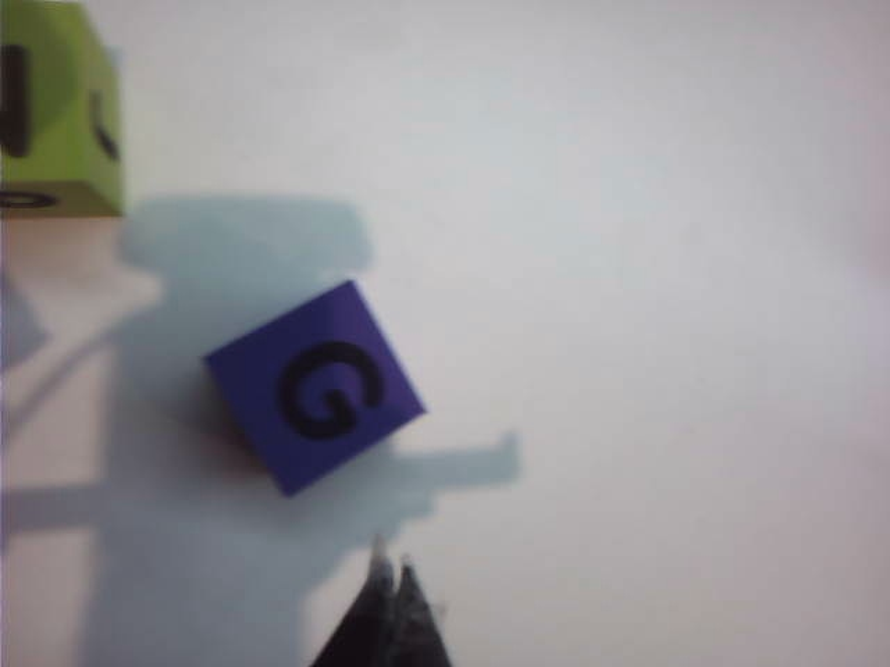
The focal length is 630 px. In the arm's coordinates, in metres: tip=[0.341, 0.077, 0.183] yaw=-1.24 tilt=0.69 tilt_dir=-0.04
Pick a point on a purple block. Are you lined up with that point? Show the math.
Purple block: at (313, 382)
Spot straight below the gripper: (331, 476)
Offset right in the picture ~ -0.007 m
Offset up in the picture ~ 0.029 m
Picture right, in the arm's axes = (cos(yaw), sin(yaw)) = (cos(-1.24), sin(-1.24)) = (0.325, -0.946)
Picture up, in the arm's axes = (-sin(yaw), cos(yaw)) = (0.946, 0.325)
Move = offset right * picture right + offset up * picture up = -0.007 * (0.325, -0.946) + 0.029 * (0.946, 0.325) = (0.025, 0.016) m
New position = tip + move = (0.341, 0.077) + (0.025, 0.016) = (0.366, 0.093) m
Length of the move = sqrt(0.025**2 + 0.016**2) = 0.030 m
Lined up (within 0.02 m)? 0.030 >= 0.02, so no
